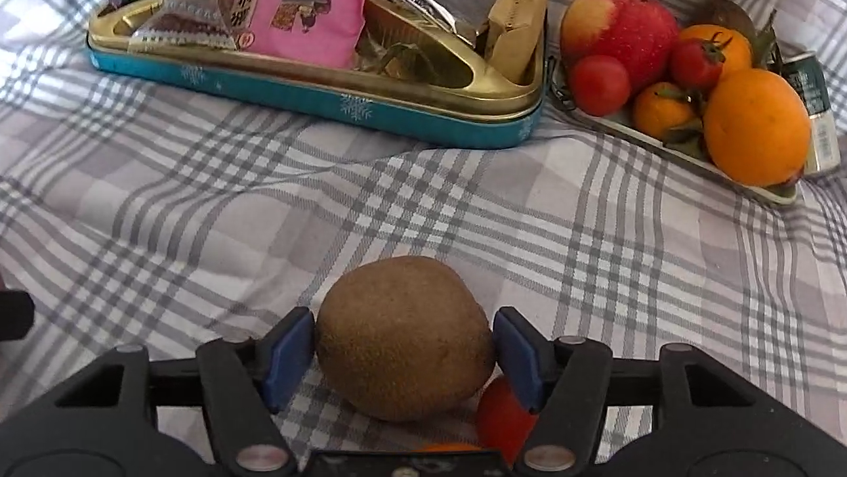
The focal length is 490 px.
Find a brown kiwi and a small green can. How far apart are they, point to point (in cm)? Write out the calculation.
Brown kiwi: at (405, 346), depth: about 13.5 cm
Small green can: at (802, 70), depth: about 27.9 cm
Offset across the image: about 33.8 cm
Depth offset = 27.9 - 13.5 = 14.4 cm
Straight-line distance = sqrt(offset across the image^2 + depth offset^2) = sqrt(33.8^2 + 14.4^2) = 36.7 cm
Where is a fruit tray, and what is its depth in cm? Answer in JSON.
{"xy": [781, 195], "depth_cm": 24.7}
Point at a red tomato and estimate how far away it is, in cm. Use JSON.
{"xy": [598, 82], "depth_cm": 25.0}
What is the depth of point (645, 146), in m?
0.261
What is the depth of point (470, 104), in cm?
23.7
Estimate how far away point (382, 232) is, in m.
0.211
